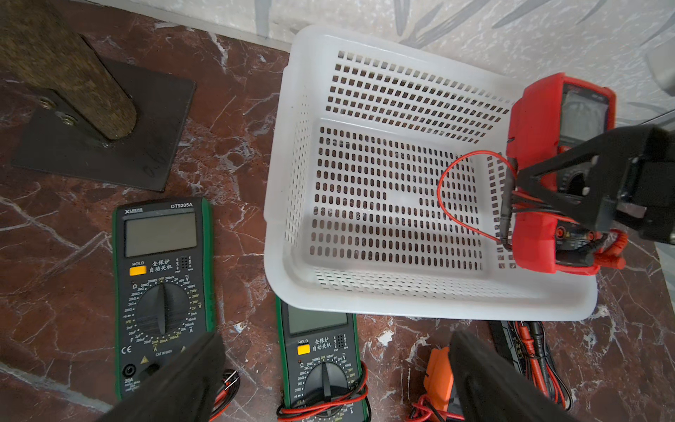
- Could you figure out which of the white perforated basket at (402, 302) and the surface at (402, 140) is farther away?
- the surface at (402, 140)
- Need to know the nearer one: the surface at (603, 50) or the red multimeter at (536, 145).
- The red multimeter at (536, 145) is the nearer one.
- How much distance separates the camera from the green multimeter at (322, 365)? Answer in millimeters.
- Its depth is about 238mm.
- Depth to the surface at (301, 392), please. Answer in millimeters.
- 228mm or so.
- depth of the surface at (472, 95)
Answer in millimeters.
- It's about 313mm away.
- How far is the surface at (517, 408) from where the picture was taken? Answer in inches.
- That's 2.4in.
